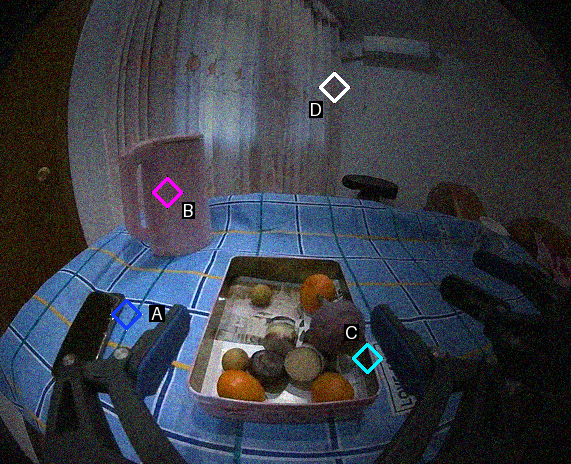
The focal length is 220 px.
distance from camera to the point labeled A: 23.0 cm
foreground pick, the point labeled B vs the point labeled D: the point labeled B
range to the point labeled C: 16.2 cm
